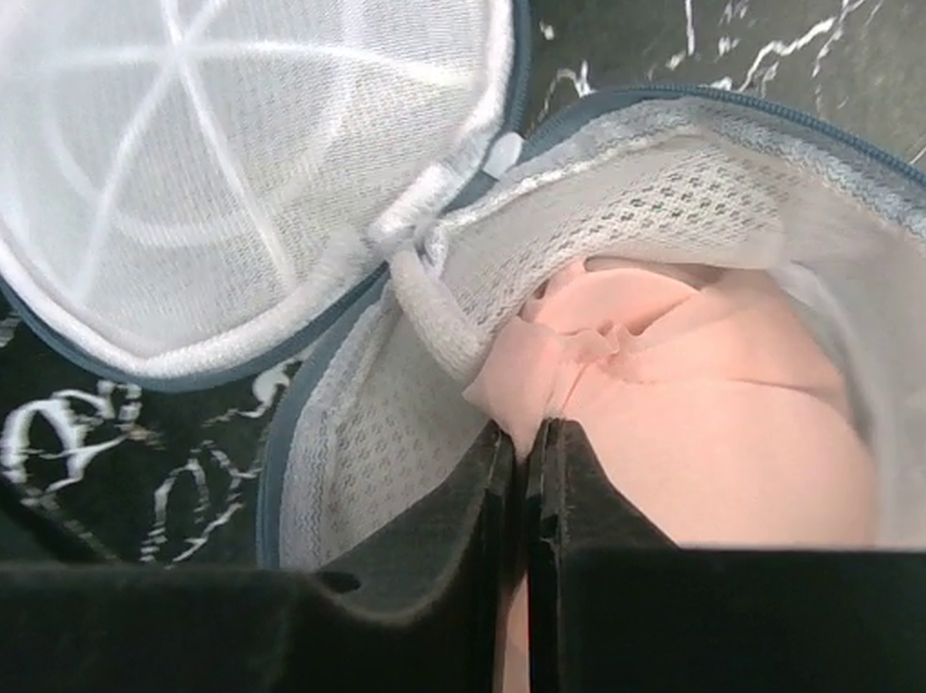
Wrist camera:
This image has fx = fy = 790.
Relative to the end effector, the lid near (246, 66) falls on the left.
Measured from the fingertips, the laundry bag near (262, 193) is 0.112 meters away.
The lid has a depth from the camera of 0.208 meters.
